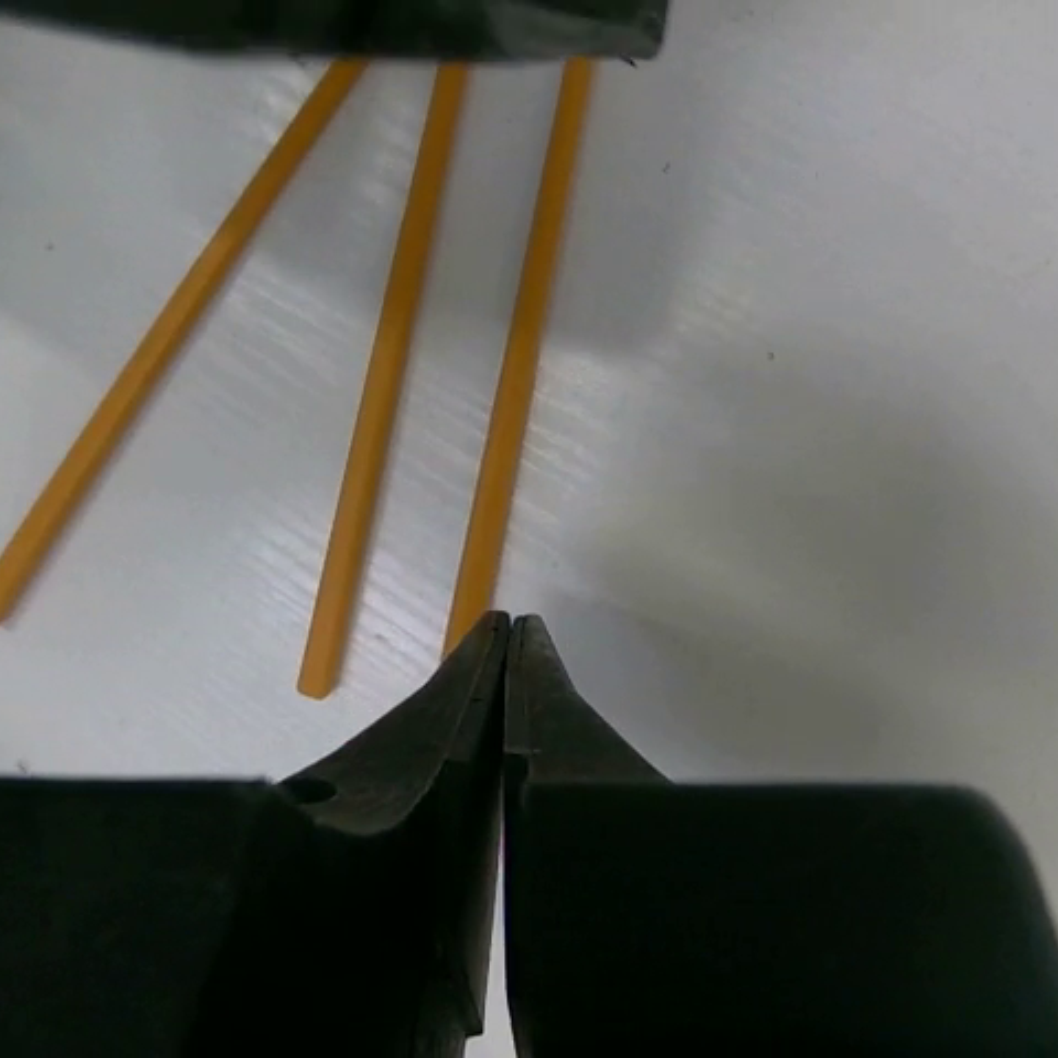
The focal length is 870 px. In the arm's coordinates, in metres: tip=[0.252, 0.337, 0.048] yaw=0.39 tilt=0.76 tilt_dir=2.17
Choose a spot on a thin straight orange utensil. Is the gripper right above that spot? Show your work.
Thin straight orange utensil: at (497, 474)
Spot straight below the gripper: (548, 595)
Gap right in the image ≈ -0.010 m
Gap up in the image ≈ 0.025 m
Image right, in the arm's axes = (cos(yaw), sin(yaw)) = (cos(0.39), sin(0.39)) = (0.925, 0.380)
Image up, in the arm's axes = (-sin(yaw), cos(yaw)) = (-0.380, 0.925)
Move = gap right × image right + gap up × image up = -0.010 × (0.925, 0.380) + 0.025 × (-0.380, 0.925) = (-0.019, 0.019) m
Goal = tip + move = (0.252, 0.337) + (-0.019, 0.019) = (0.233, 0.356) m
Distance to move = √((-0.019)² + 0.019²) = 0.027 m
Lined up (within 0.02 m)? 0.027 ≥ 0.02, so no
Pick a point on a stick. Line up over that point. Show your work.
Stick: at (115, 413)
Spot straight below the gripper: (548, 595)
Gap right in the image ≈ -0.097 m
Gap up in the image ≈ 0.038 m
Image right, in the arm's axes = (cos(yaw), sin(yaw)) = (cos(0.39), sin(0.39)) = (0.925, 0.380)
Image up, in the arm's axes = (-sin(yaw), cos(yaw)) = (-0.380, 0.925)
Move = gap right × image right + gap up × image up = -0.097 × (0.925, 0.380) + 0.038 × (-0.380, 0.925) = (-0.104, -0.002) m
Goal = tip + move = (0.252, 0.337) + (-0.104, -0.002) = (0.148, 0.335) m
Distance to move = √((-0.104)² + (-0.002)²) = 0.104 m
Already lined up (within 0.02 m)? 0.104 ≥ 0.02, so no
